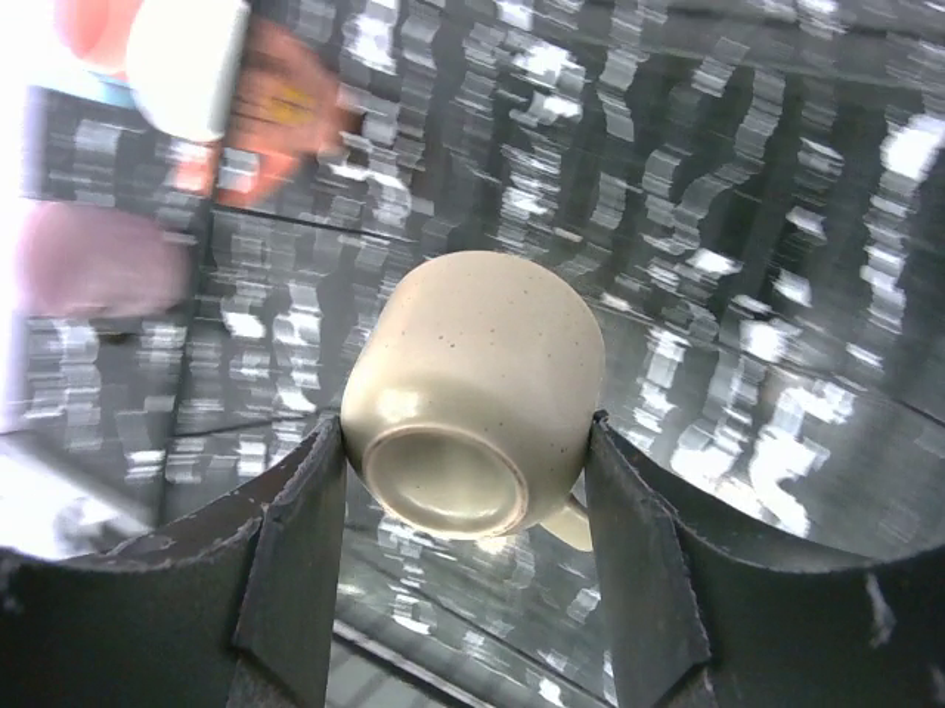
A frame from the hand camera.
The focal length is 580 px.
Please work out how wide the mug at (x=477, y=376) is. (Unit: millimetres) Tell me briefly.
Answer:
Just about 60 mm.
